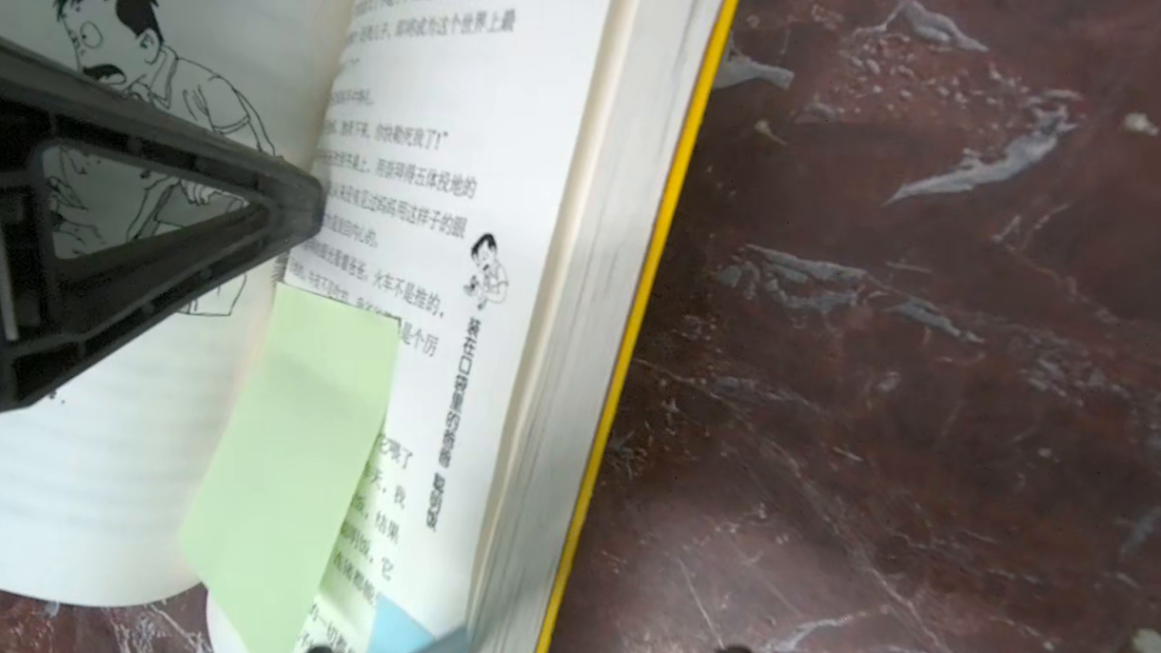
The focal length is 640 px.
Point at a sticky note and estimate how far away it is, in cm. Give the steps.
Position in the image: (268, 510)
Opposite edges: (227, 617), (348, 305)
Size in the image = √((348 - 227)² + (617 - 305)²) = 335 px
Real size ≈ 8.8 cm
Distance from the camera = focal length × real size / size in the image = 640 × 8.8 / 335 = 16.8 cm
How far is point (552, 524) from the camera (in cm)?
12.8
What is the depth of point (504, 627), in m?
0.127
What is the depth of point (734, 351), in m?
0.167
